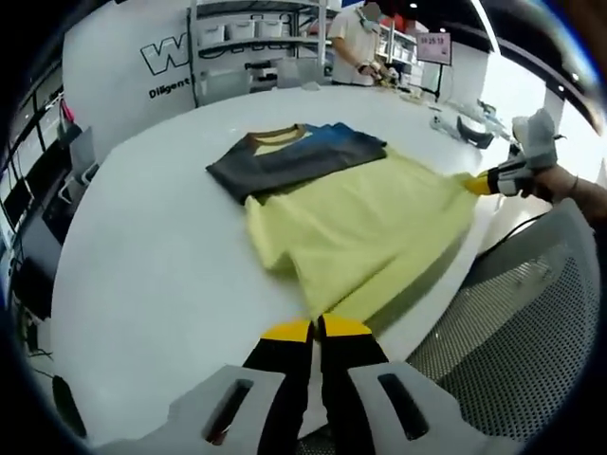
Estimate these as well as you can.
- Please compute the straight-line distance between point (x=278, y=172) and point (x=157, y=163).
(A) 25.7 inches
(B) 13.2 inches
- B
- What's farther from the viewpoint: point (x=302, y=173) or point (x=326, y=101)?
(A) point (x=326, y=101)
(B) point (x=302, y=173)
- A
- Say the depth of point (x=297, y=142).
(A) 15.1 inches
(B) 30.1 inches
- A
- Compute the norm of the vector from point (x=297, y=142) to point (x=326, y=101).
(A) 28.2 inches
(B) 18.9 inches
- B
- Checking: how far is point (x=278, y=172) from my camera right now?
(A) 11.8 inches
(B) 6.5 inches
- A
- Which is nearer in depth, point (x=215, y=101) or point (x=157, y=163)?
(A) point (x=215, y=101)
(B) point (x=157, y=163)
- B
- Estimate how far from the lens point (x=439, y=268) is.
(A) 7.5 inches
(B) 12.7 inches
- A
